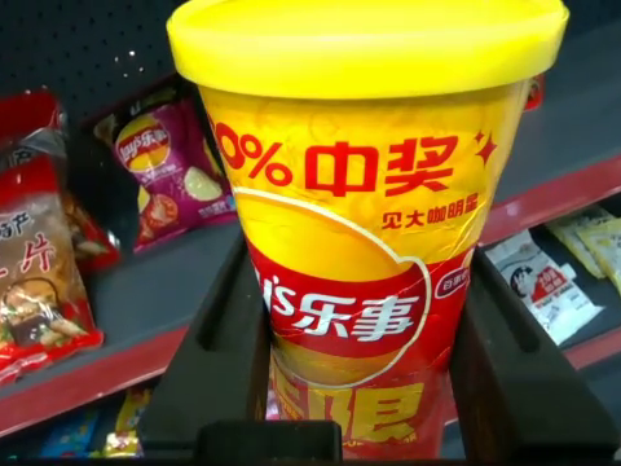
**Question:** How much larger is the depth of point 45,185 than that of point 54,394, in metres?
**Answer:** About 0.092 meters.

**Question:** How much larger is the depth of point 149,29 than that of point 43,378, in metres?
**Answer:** About 0.098 meters.

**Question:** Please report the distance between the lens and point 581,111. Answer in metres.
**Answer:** About 0.535 meters.

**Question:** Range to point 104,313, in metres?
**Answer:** About 0.531 meters.

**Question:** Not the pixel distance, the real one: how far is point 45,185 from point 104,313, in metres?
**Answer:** About 0.197 meters.

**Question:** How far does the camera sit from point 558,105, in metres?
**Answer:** About 0.562 meters.

